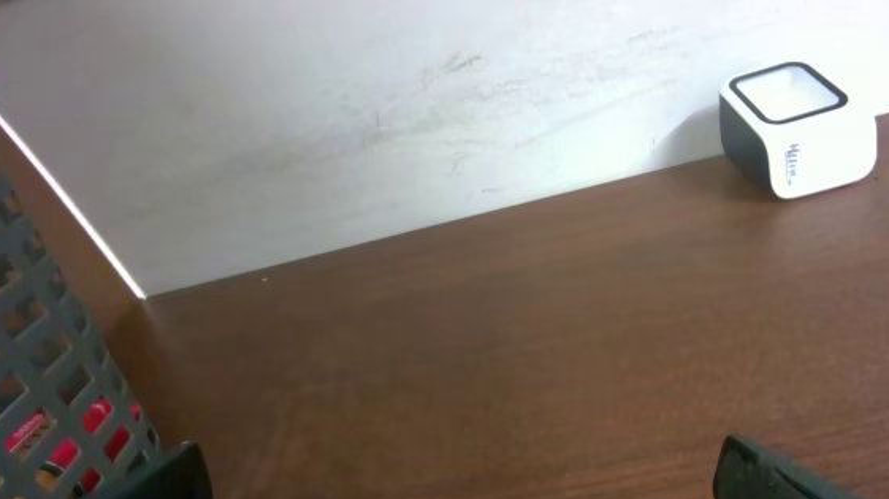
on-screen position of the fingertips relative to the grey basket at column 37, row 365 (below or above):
below
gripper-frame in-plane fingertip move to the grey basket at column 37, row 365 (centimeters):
22.0 left, then 7.9 down
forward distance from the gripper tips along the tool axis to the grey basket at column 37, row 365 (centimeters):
14.5
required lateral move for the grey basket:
left
